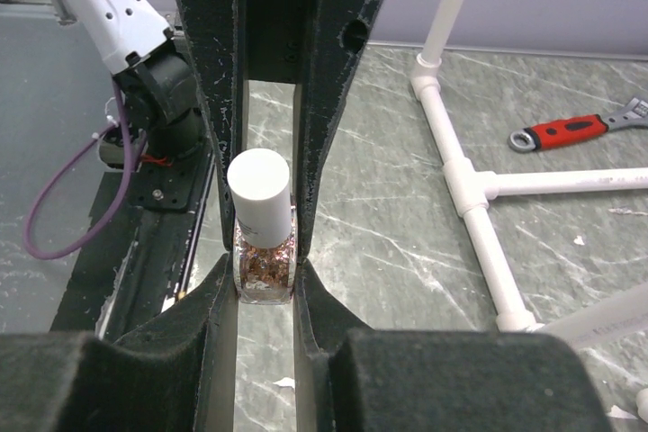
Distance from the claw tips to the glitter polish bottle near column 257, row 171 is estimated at 2.4 in.
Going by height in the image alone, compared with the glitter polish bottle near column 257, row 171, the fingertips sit lower.
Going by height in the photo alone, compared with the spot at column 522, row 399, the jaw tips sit higher.
